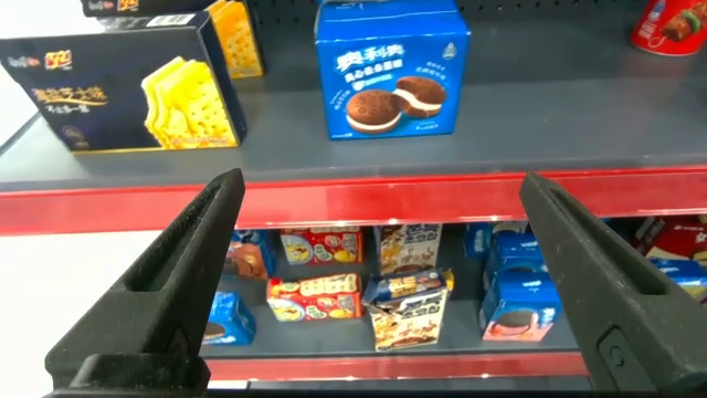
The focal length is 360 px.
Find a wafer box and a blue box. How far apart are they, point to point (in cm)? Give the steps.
Wafer box: pixel (128, 86), depth ≈ 27.3 cm
Blue box: pixel (391, 43), depth ≈ 25.6 cm
Gap in the image plane ≈ 20.0 cm
Depth gap = 27.3 − 25.6 = 1.7 cm
Straight-line distance = √(gap in the image plane² + depth gap²) = √(20.0² + 1.7²) = 20.1 cm
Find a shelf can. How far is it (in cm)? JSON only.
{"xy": [668, 33], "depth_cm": 37.8}
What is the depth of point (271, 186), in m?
0.291
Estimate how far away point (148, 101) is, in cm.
28.1
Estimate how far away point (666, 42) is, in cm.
38.3
